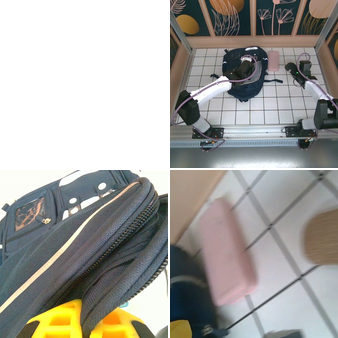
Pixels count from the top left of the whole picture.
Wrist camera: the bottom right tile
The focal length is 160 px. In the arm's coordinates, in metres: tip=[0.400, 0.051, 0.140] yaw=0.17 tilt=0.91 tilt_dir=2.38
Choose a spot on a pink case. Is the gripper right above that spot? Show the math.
Pink case: pixel (226, 259)
Going straight down, the gripper lands at: (332, 314)
Error right in the image ~ -0.161 m
Error up in the image ~ 0.094 m
Image right, in the arm's axes = (cos(yaw), sin(yaw)) = (cos(0.17), sin(0.17)) = (0.986, 0.169)
Image up, in the arm's axes = (-sin(yaw), cos(yaw)) = (-0.169, 0.986)
Move = error right * image right + error up * image up = -0.161 * (0.986, 0.169) + 0.094 * (-0.169, 0.986) = (-0.175, 0.065) m
Target = tip + move = (0.400, 0.051) + (-0.175, 0.065) = (0.225, 0.116) m
Distance to move = sqrt((-0.175)**2 + 0.065**2) = 0.187 m
Lined up (within 0.02 m)? 0.187 >= 0.02, so no
